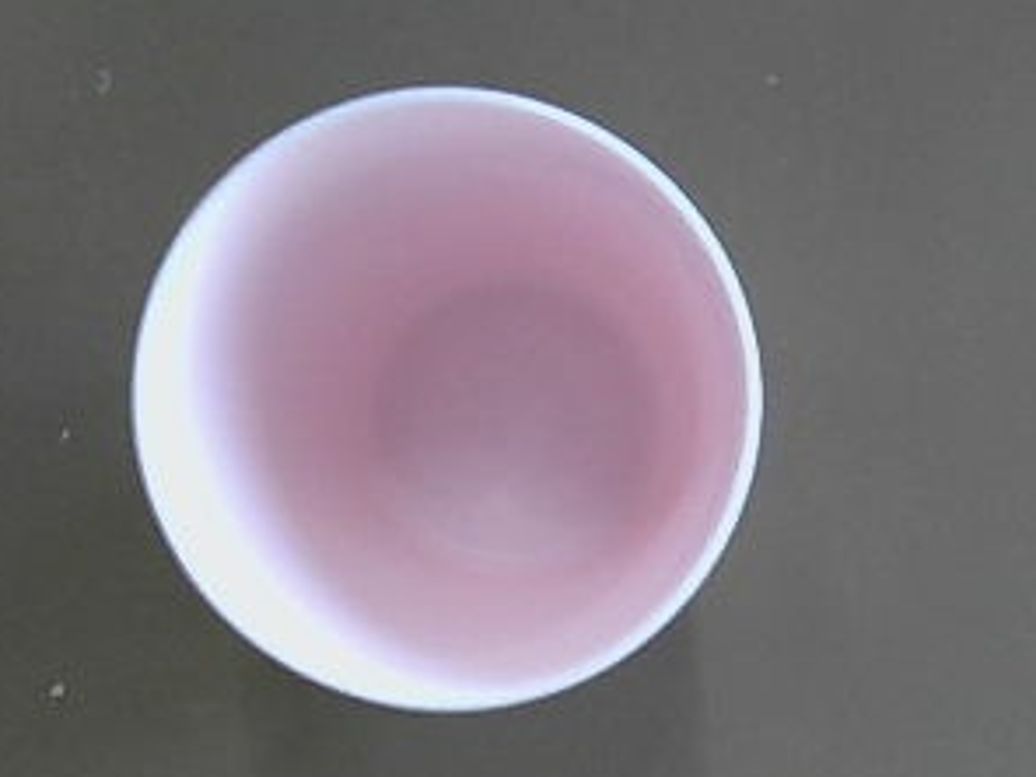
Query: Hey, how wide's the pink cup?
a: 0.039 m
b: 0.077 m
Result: b
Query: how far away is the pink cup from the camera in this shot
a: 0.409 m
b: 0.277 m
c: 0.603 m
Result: b
